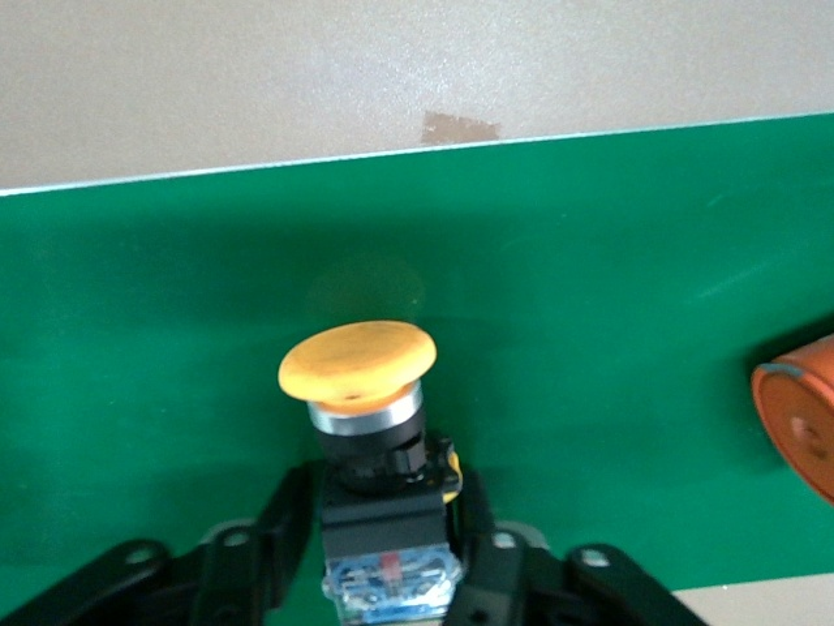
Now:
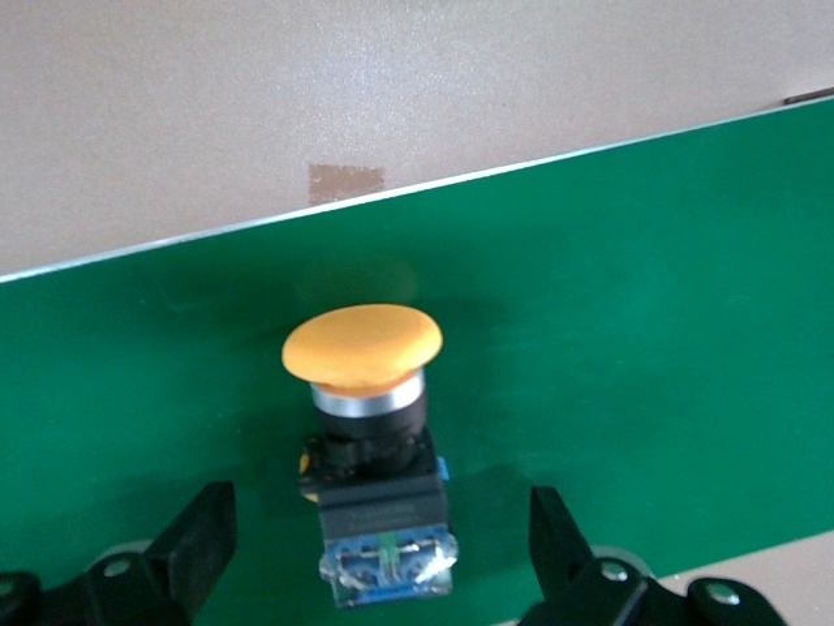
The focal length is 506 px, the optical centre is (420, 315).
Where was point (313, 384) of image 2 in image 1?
moved
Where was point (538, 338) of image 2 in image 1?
[666, 315]
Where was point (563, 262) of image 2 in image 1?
[707, 238]
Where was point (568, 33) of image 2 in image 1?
[718, 0]
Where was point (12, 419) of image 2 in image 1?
[129, 325]
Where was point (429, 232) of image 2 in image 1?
[575, 188]
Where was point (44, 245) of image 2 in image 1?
[151, 163]
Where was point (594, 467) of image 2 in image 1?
[696, 457]
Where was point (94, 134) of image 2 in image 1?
[215, 54]
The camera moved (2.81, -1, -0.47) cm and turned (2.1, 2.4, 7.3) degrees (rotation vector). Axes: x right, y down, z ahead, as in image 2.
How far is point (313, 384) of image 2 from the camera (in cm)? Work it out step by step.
In image 1: it moved, so can't triangulate
Estimated depth ≈ 12.8 cm
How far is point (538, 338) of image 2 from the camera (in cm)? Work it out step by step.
In image 1: (666, 315)
Lens distortion: small
With the camera's turn undone = (666, 315) rotated by (-2.1, -2.4, -7.3) degrees = (639, 304)
Parallax in x = 639 - 538 = 101 px
Pixels from centre = 639 - 420 = 219 px
Depth = (focal length × move right - pixels from centre × move ahead) / parallax = (506 × 2.81 - 219 × (-0.47)) / 101 = (1421.86 - (-102.93)) / 101 = 1524.79 / 101 = 15.1 cm
